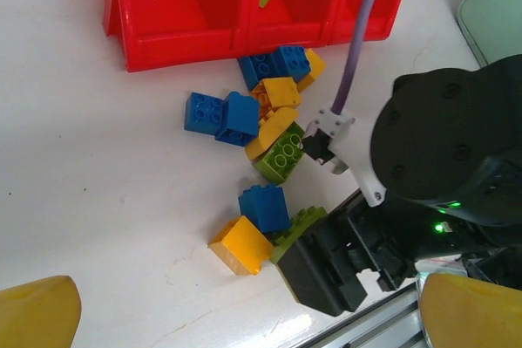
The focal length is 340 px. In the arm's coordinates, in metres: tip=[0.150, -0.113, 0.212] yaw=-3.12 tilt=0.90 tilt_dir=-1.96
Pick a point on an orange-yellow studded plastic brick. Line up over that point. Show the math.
Orange-yellow studded plastic brick: pixel (240, 244)
Where the gripper would land: (133, 292)
Offset right in the image ≈ 0.077 m
Offset up in the image ≈ 0.037 m
Image right, in the arm's axes = (cos(yaw), sin(yaw)) = (cos(-3.12), sin(-3.12)) = (-1.000, -0.022)
Image up, in the arm's axes = (-sin(yaw), cos(yaw)) = (0.022, -1.000)
Move = offset right × image right + offset up × image up = 0.077 × (-1.000, -0.022) + 0.037 × (0.022, -1.000) = (-0.076, -0.039) m
New position = tip + move = (0.150, -0.113) + (-0.076, -0.039) = (0.074, -0.152) m
Distance to move = √((-0.076)² + (-0.039)²) = 0.085 m
Lined up before moving (within 0.02 m)? 0.085 ≥ 0.02, so no
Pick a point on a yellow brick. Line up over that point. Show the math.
Yellow brick: pixel (317, 64)
Where the gripper would land: (133, 292)
Offset right in the image ≈ 0.172 m
Offset up in the image ≈ 0.240 m
Image right, in the arm's axes = (cos(yaw), sin(yaw)) = (cos(-3.12), sin(-3.12)) = (-1.000, -0.022)
Image up, in the arm's axes = (-sin(yaw), cos(yaw)) = (0.022, -1.000)
Move = offset right × image right + offset up × image up = 0.172 × (-1.000, -0.022) + 0.240 × (0.022, -1.000) = (-0.167, -0.244) m
New position = tip + move = (0.150, -0.113) + (-0.167, -0.244) = (-0.017, -0.357) m
Distance to move = √((-0.167)² + (-0.244)²) = 0.296 m
Lined up before moving (within 0.02 m)? 0.296 ≥ 0.02, so no
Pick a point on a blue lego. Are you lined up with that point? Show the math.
Blue lego: pixel (203, 109)
Where the gripper would land: (133, 292)
Offset right in the image ≈ 0.043 m
Offset up in the image ≈ 0.159 m
Image right, in the arm's axes = (cos(yaw), sin(yaw)) = (cos(-3.12), sin(-3.12)) = (-1.000, -0.022)
Image up, in the arm's axes = (-sin(yaw), cos(yaw)) = (0.022, -1.000)
Move = offset right × image right + offset up × image up = 0.043 × (-1.000, -0.022) + 0.159 × (0.022, -1.000) = (-0.040, -0.160) m
New position = tip + move = (0.150, -0.113) + (-0.040, -0.160) = (0.110, -0.273) m
Distance to move = √((-0.040)² + (-0.160)²) = 0.165 m
Lined up (within 0.02 m)? 0.165 ≥ 0.02, so no
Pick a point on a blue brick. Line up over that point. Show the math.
Blue brick: pixel (261, 204)
Where the gripper would land: (133, 292)
Offset right in the image ≈ 0.098 m
Offset up in the image ≈ 0.073 m
Image right, in the arm's axes = (cos(yaw), sin(yaw)) = (cos(-3.12), sin(-3.12)) = (-1.000, -0.022)
Image up, in the arm's axes = (-sin(yaw), cos(yaw)) = (0.022, -1.000)
Move = offset right × image right + offset up × image up = 0.098 × (-1.000, -0.022) + 0.073 × (0.022, -1.000) = (-0.096, -0.075) m
New position = tip + move = (0.150, -0.113) + (-0.096, -0.075) = (0.054, -0.188) m
Distance to move = √((-0.096)² + (-0.075)²) = 0.122 m
Lined up before moving (within 0.02 m)? 0.122 ≥ 0.02, so no
